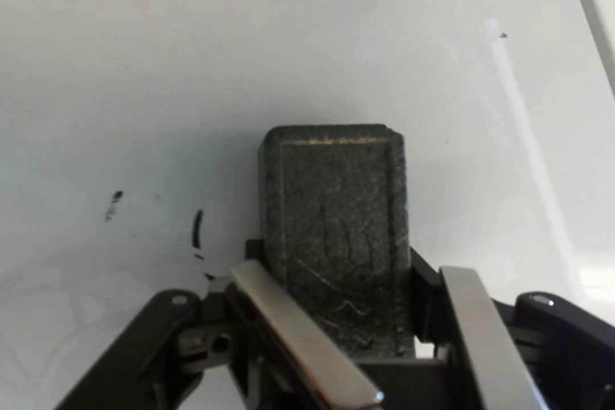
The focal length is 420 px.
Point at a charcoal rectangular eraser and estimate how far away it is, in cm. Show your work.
Pixel: (332, 181)
Edge pixels: (265, 245), (407, 238)
Size in pixels = √((407 − 265)² + (245 − 238)²) = 142 px
Physical size ≈ 4.8 cm
Distance = focal length × physical size ÷ size in pixels = 420 × 4.8 ÷ 142 = 14.2 cm
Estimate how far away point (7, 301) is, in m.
0.164
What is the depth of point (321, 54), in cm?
17.9
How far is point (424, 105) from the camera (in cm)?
18.2
